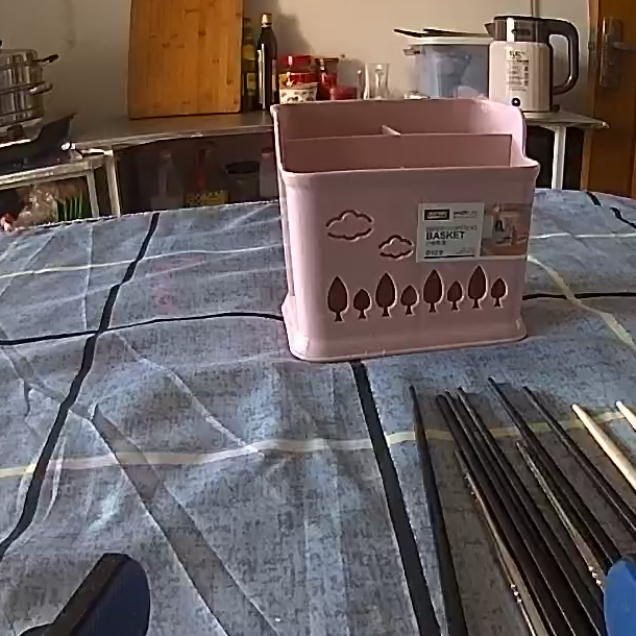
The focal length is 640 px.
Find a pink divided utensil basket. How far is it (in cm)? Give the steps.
Location: (407, 201)
Edges: (283, 233), (529, 222)
Size in the image = √((529 − 283)² + (233 − 222)²) = 246 px
Actual size ≈ 14.3 cm
Depth = focal length × actual size / size in the image = 640 × 14.3 / 246 = 37.2 cm
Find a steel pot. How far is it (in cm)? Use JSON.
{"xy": [1, 84], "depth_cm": 119.9}
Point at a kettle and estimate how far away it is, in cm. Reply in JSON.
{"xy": [522, 60], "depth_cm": 127.2}
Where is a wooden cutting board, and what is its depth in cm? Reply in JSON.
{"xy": [187, 4], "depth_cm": 143.3}
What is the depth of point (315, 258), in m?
0.352
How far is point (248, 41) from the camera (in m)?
1.527
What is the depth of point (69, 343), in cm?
38.7
